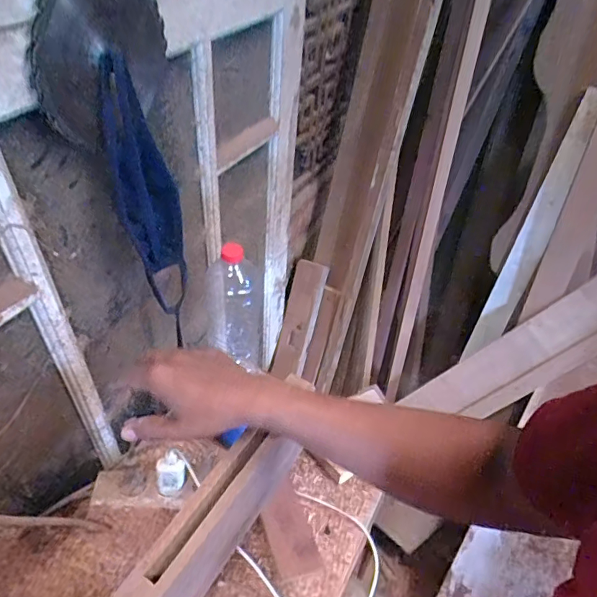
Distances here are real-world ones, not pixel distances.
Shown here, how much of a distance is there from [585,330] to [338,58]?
2.762 feet

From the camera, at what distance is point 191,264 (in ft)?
2.765

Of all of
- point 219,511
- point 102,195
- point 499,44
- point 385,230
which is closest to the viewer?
point 219,511

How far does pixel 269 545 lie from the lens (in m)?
0.669

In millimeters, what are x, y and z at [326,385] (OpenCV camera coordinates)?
(85, 263, 1449)

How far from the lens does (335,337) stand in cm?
141.4

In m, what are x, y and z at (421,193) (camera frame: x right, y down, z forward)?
(0.317, -0.271, 1.241)

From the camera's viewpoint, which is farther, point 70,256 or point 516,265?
point 516,265

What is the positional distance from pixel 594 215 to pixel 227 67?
3.072ft

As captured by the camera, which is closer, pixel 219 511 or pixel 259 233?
pixel 219 511

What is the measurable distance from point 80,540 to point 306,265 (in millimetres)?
862

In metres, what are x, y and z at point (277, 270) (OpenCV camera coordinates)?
(-0.050, -0.067, 1.158)

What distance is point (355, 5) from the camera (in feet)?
3.306

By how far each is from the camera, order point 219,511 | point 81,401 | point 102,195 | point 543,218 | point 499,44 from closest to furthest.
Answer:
1. point 219,511
2. point 102,195
3. point 81,401
4. point 499,44
5. point 543,218

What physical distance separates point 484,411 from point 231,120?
0.969m

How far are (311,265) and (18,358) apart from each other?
0.847 m

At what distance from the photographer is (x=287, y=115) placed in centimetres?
89.8

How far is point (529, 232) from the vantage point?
1.191m

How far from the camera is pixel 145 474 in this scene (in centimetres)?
71.2

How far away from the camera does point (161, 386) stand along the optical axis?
42.5 cm

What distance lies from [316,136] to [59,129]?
79.9cm

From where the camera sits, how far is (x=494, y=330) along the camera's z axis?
4.505 ft

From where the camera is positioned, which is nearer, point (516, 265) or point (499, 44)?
point (499, 44)
